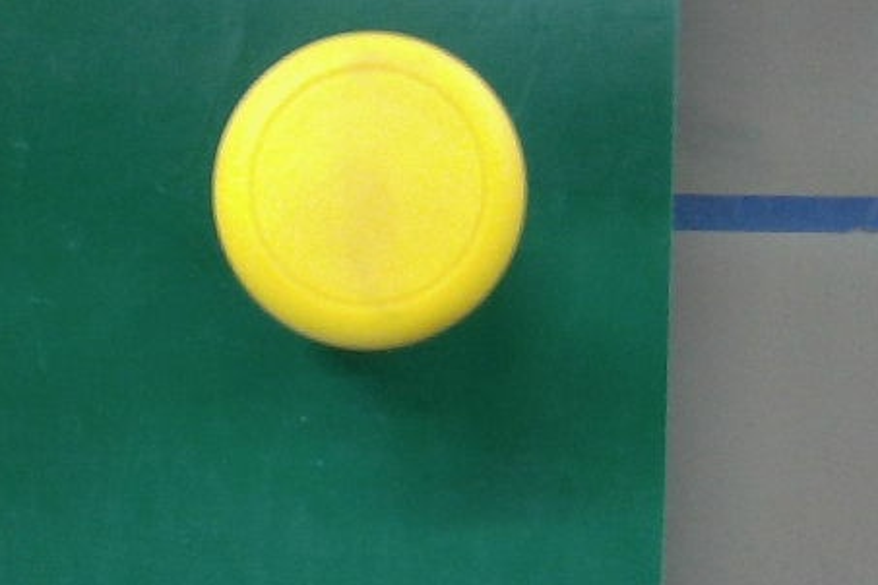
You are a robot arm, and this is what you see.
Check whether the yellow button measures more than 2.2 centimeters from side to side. Yes
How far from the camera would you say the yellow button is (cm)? 13.7
